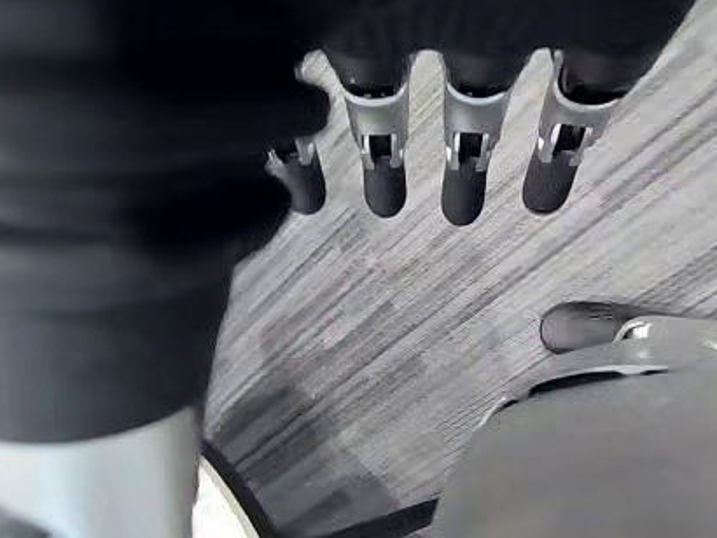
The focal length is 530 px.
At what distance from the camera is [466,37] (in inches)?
2.98

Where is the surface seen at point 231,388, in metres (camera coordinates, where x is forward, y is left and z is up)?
(0.912, 0.220, -0.210)

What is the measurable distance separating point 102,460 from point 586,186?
0.652 m

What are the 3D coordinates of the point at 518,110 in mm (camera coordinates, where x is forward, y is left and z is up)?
(695, -207, 203)

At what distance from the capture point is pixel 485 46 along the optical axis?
78 mm

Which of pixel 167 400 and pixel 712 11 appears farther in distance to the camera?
pixel 712 11

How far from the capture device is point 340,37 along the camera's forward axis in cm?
6.8

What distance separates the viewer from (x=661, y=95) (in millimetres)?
607

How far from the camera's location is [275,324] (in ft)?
2.889

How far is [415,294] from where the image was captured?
28.86 inches

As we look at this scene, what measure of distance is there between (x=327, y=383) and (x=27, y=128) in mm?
768

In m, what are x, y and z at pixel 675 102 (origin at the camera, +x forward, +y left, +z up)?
(0.597, -0.355, 0.185)

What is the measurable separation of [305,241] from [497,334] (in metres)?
0.368

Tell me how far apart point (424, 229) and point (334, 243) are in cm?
15.8

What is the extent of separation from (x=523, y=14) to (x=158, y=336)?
0.204 ft

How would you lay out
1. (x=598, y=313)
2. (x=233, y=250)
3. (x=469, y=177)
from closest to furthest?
(x=233, y=250) → (x=469, y=177) → (x=598, y=313)

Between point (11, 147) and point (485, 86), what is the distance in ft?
0.327

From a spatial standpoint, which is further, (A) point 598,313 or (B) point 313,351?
(B) point 313,351

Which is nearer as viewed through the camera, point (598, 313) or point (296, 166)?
point (296, 166)

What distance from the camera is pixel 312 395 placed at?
31.59 inches

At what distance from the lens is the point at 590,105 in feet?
0.394

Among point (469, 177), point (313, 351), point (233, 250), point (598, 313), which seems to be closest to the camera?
point (233, 250)

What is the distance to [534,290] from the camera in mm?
637
